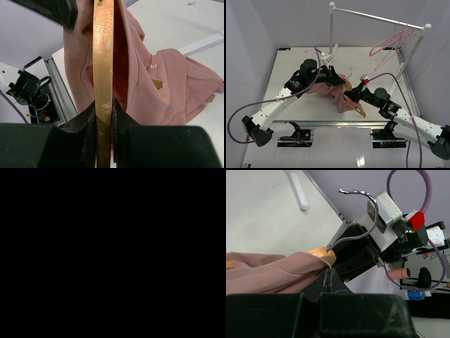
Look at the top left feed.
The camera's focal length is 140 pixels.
camera to the surface at 158,12 distance pls
Measure in inches.
Answer: About 25.1 inches.
Which one's nearer, the surface at 199,60 or the surface at 153,140?
Answer: The surface at 153,140.
the surface at 70,47 further from lens than the surface at 155,128
Answer: Yes.
Please estimate how far the surface at 207,95 lies from the surface at 70,47. Measure in inches.
Answer: About 13.8 inches.
Between the surface at 194,61 and the surface at 207,95, which is nearer the lens?
Answer: The surface at 207,95.
